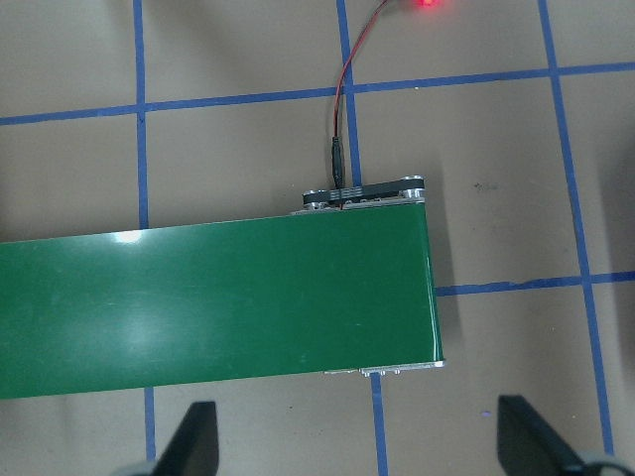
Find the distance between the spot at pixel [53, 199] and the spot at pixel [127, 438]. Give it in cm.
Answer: A string stretched from the spot at pixel [53, 199] to the spot at pixel [127, 438] would measure 27.2 cm.
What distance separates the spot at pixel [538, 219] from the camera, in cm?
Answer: Measured from the camera, the spot at pixel [538, 219] is 50.0 cm away.
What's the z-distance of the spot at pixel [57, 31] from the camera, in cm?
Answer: The distance from the camera to the spot at pixel [57, 31] is 52.8 cm.
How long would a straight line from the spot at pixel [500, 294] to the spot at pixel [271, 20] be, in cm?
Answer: The distance separating the spot at pixel [500, 294] and the spot at pixel [271, 20] is roughly 40.0 cm.
